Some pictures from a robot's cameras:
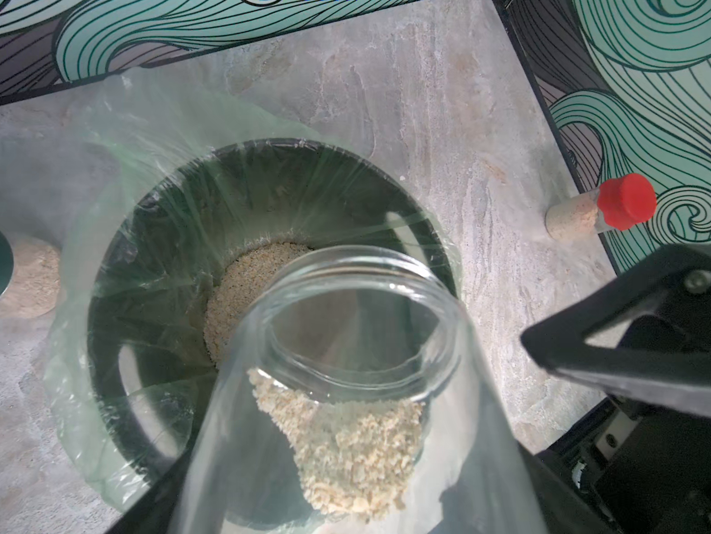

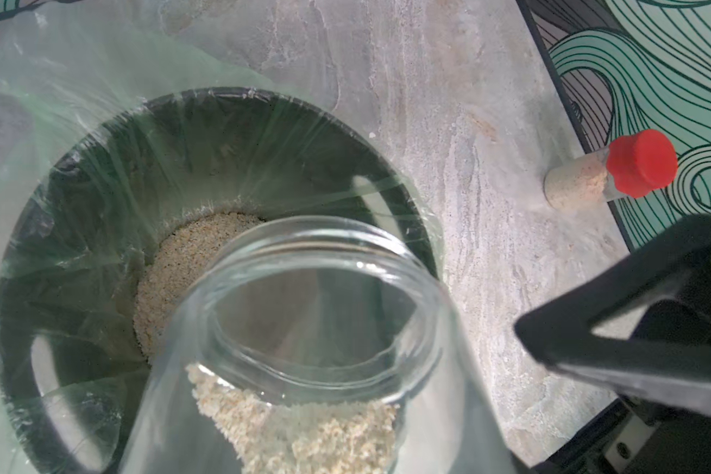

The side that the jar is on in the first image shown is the right.
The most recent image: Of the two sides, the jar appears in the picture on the right.
